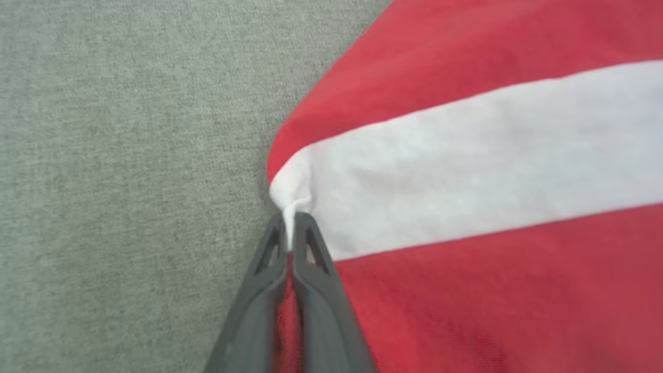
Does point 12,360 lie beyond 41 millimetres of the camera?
Yes.

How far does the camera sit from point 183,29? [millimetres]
120 millimetres.

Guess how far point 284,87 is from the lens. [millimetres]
123 millimetres.

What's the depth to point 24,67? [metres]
0.10 metres.

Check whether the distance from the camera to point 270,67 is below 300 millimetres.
Yes.

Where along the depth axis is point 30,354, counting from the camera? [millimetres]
77 millimetres.

